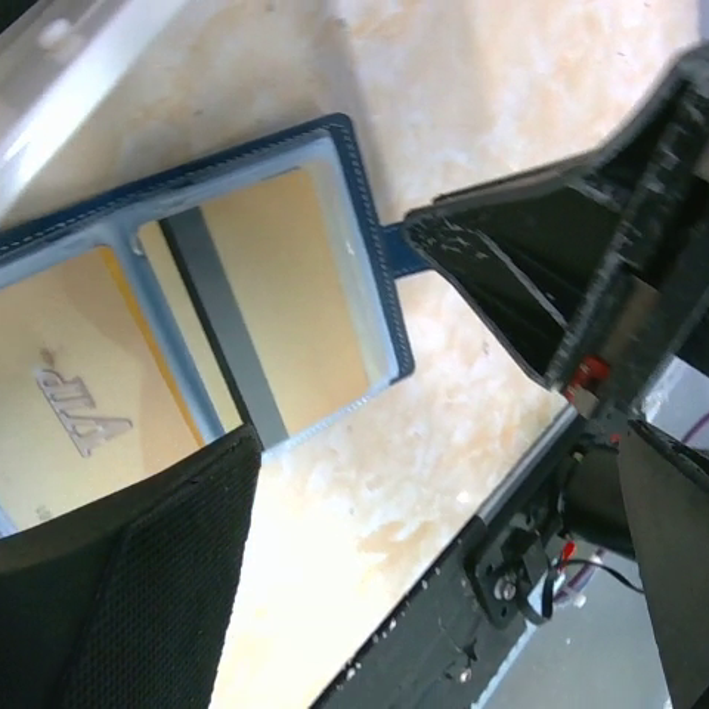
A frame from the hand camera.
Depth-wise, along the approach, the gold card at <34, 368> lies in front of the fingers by 23 millimetres.
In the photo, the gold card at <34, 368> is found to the left of the gripper.
